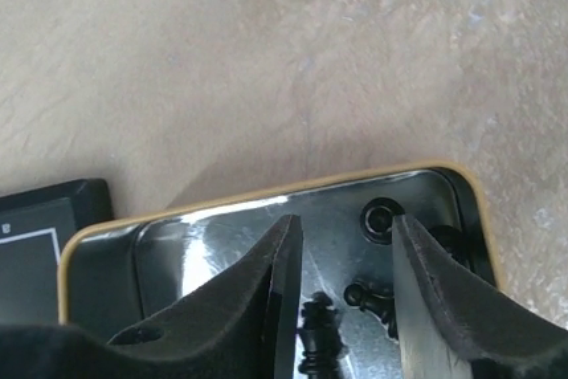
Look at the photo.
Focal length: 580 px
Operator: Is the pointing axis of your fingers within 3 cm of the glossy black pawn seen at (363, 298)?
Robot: no
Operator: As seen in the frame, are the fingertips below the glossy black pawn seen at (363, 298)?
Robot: no
